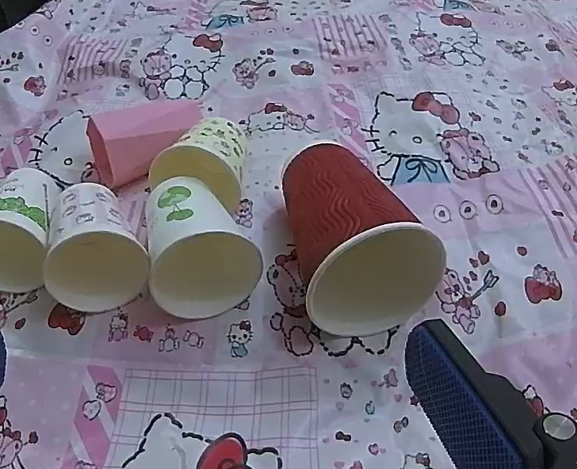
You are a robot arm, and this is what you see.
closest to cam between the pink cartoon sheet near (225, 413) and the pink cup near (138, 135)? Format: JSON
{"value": "pink cartoon sheet"}

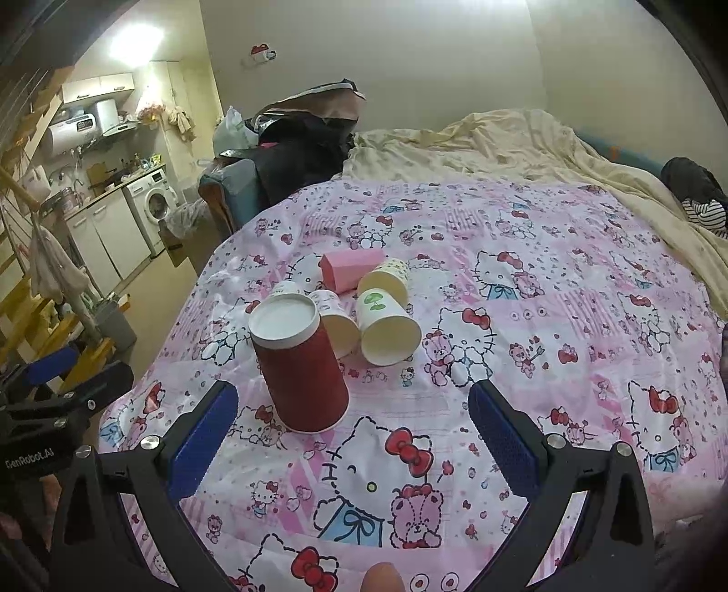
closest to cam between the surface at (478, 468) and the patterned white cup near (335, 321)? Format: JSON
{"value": "surface at (478, 468)"}

